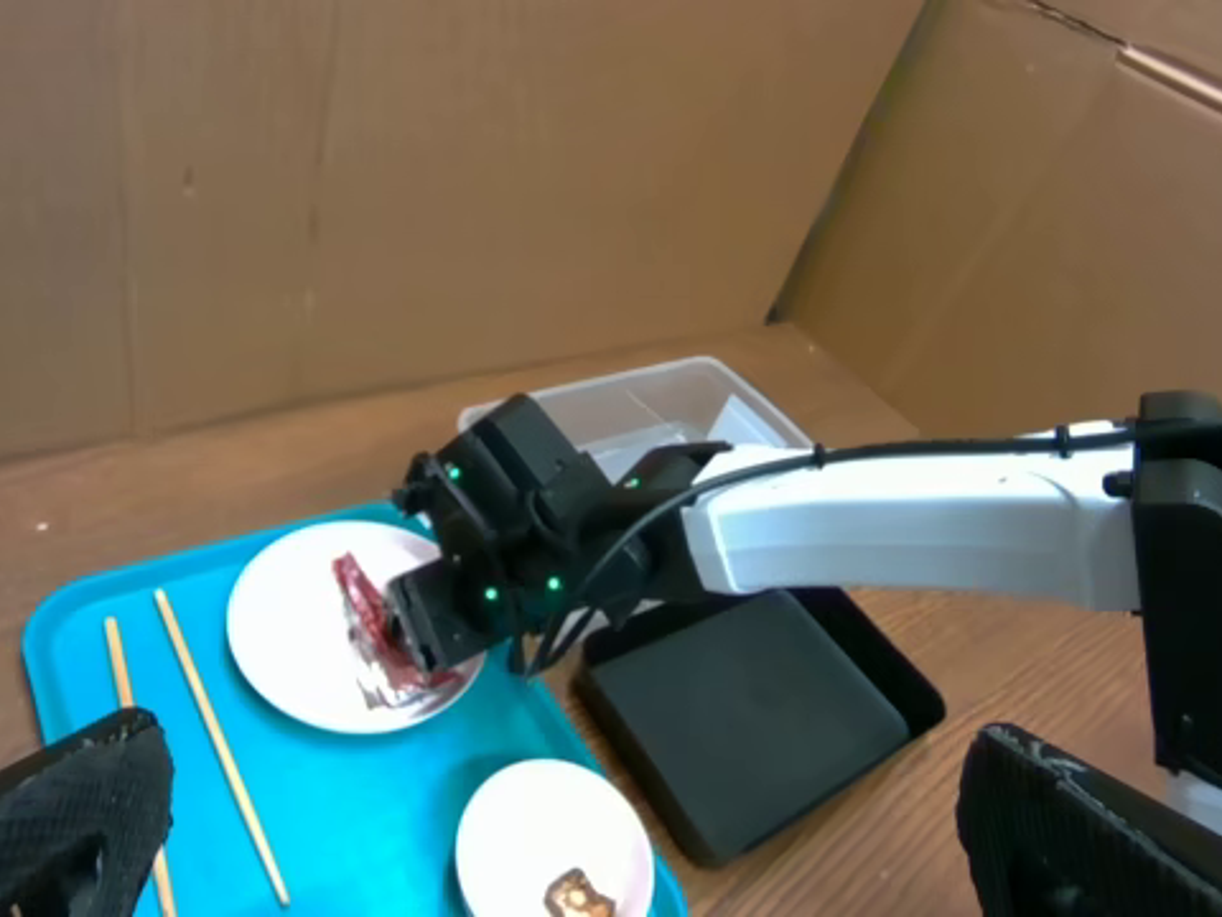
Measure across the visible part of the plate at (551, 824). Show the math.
Actual span ≈ 11.9 cm
Edge pixels: (456, 838), (647, 838)
Apparent span = 647 − 456 = 191 px
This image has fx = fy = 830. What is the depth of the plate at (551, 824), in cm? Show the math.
Depth = focal length × actual span ÷ apparent span = 830 × 11.9 ÷ 191 = 51.7 cm
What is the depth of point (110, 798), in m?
0.083
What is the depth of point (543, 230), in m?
0.807
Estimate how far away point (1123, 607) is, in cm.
30.2
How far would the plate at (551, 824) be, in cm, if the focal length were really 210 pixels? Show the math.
Depth = focal length × actual span ÷ apparent span = 210 × 11.9 ÷ 191 = 13.1 cm
